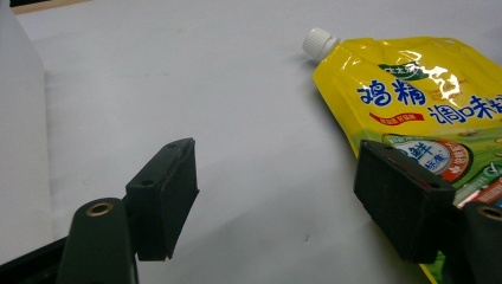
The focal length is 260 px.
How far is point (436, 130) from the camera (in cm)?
15.0
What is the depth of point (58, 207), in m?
0.123
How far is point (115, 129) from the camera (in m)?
0.158
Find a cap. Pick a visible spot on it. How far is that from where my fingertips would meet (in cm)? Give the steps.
Where the fingertips would meet: at (273, 159), depth: about 11.4 cm
Cap: at (320, 43), depth: about 18.6 cm
Ahead = object depth - fingertip depth = 18.6 - 11.4 = 7.2 cm
Right of the fingertips: about 4.1 cm
Down from the fingertips: about -7.9 cm
Total distance = sqrt(ahead^2 + right^2 + down^2) = sqrt(7.2^2 + 4.1^2 + (-7.9)^2) = 11.4 cm
